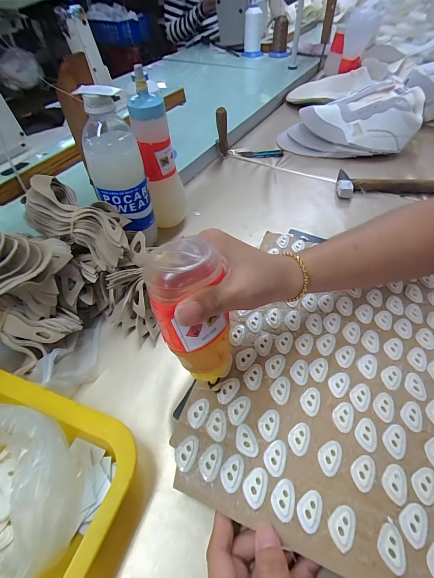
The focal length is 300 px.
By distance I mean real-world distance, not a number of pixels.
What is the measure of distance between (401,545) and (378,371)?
0.13m

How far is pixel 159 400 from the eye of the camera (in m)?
0.30

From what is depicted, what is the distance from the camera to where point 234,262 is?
0.725 feet

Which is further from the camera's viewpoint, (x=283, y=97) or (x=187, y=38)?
(x=187, y=38)

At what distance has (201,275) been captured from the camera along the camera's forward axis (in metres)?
0.19

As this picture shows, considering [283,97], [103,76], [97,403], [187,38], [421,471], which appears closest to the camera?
[421,471]

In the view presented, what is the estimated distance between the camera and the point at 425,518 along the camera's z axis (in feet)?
0.70

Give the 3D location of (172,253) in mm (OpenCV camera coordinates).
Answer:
(-29, -23, 192)

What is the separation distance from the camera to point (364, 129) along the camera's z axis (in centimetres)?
58.8

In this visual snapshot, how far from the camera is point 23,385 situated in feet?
0.90

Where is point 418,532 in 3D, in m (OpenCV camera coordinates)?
(0.141, 0.171, 0.209)

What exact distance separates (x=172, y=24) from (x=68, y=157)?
1211 mm

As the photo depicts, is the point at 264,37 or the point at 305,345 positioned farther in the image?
the point at 264,37

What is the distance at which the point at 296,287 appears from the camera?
25.4cm

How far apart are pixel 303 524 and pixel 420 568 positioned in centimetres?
7.7

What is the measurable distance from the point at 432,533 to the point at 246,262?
231mm

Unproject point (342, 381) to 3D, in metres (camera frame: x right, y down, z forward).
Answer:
(0.119, 0.087, 0.281)

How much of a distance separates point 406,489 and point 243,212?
408 millimetres

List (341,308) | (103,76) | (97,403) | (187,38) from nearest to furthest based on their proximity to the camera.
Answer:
(97,403) → (341,308) → (103,76) → (187,38)

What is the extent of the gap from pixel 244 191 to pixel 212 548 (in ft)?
1.65

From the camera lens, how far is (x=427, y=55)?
1.01 metres

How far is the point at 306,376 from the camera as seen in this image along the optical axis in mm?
285

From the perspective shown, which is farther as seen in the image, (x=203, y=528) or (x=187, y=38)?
(x=187, y=38)
